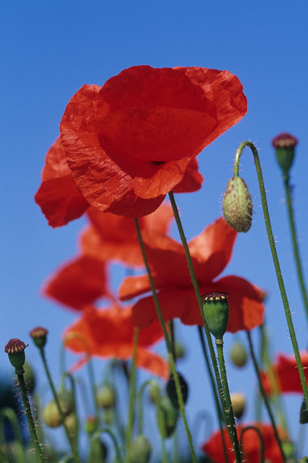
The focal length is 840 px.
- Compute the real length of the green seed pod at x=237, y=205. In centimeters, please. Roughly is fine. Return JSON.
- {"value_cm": 2}
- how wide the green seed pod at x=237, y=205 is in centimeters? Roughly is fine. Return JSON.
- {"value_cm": 1}
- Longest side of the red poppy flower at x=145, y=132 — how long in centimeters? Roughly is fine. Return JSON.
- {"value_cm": 7}
